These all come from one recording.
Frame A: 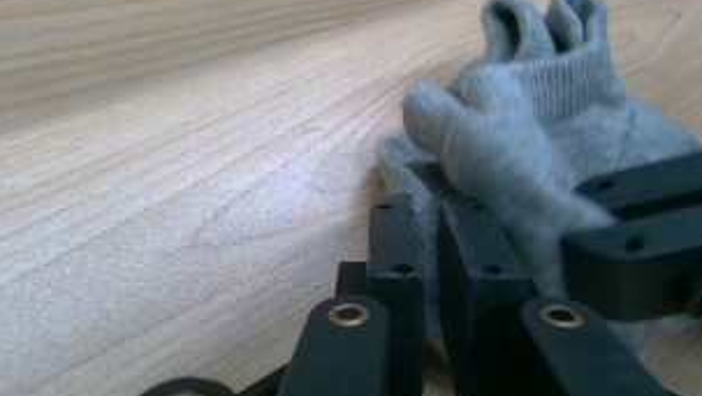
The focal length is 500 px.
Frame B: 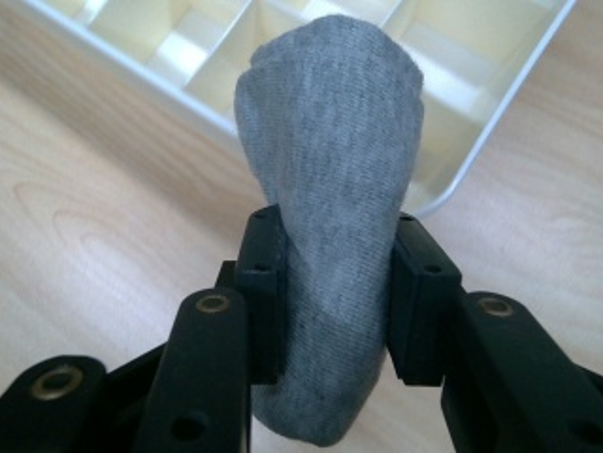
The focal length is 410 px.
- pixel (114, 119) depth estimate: 231 mm
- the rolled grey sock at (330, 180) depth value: 77 mm
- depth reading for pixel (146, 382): 66 mm
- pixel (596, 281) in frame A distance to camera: 85 mm
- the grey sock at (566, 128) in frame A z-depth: 110 mm
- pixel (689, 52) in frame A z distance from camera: 217 mm
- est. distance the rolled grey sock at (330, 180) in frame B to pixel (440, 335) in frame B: 35 mm
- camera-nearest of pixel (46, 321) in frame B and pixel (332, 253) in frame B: pixel (332, 253) in frame B
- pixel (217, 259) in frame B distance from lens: 215 mm
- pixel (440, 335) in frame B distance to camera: 77 mm
